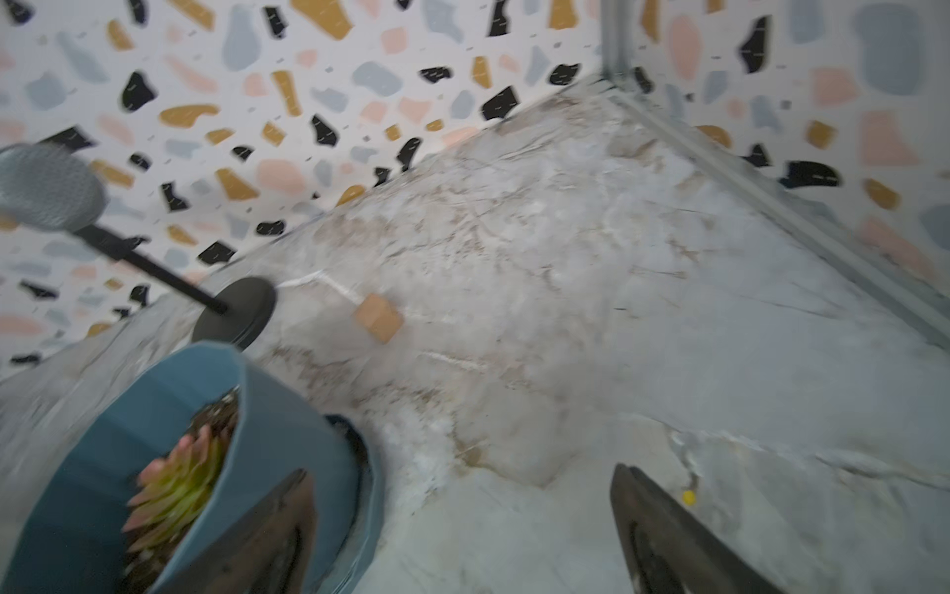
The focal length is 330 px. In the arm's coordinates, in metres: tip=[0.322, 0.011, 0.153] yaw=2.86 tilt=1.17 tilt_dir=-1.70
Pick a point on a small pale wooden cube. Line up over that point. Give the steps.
Small pale wooden cube: at (377, 314)
Going straight down, the gripper lands at: (551, 535)
Offset right in the image ~ -0.129 m
Offset up in the image ~ 0.156 m
Image right, in the arm's axes = (cos(yaw), sin(yaw)) = (cos(2.86), sin(2.86)) = (-0.961, 0.278)
Image up, in the arm's axes = (-sin(yaw), cos(yaw)) = (-0.278, -0.961)
Move = offset right * image right + offset up * image up = -0.129 * (-0.961, 0.278) + 0.156 * (-0.278, -0.961) = (0.081, -0.186) m
Target = tip + move = (0.322, 0.011) + (0.081, -0.186) = (0.403, -0.175) m
Distance to move = sqrt(0.081**2 + (-0.186)**2) = 0.203 m
Lined up already (within 0.02 m)? 0.203 >= 0.02, so no
